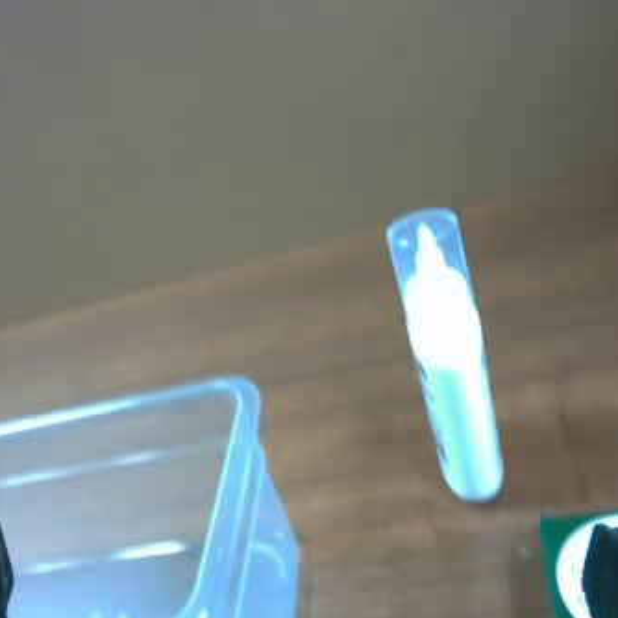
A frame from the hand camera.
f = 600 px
How far does the hand need to go straight ahead to be even with the container located at <123, 483>? (Unit: cm)
=> 17.7
Would the small bottle located at <443, 322> remain out ahead of the end effector after it moves 30 centimeters forward? Return a boolean.
=> false
Estimate how far the small bottle located at <443, 322> sits to the left or right of the gripper tips. (Unit: cm) Positive means right.
=> 5.3
The container located at <123, 483>, relative to the gripper: left side or right side?
=> left
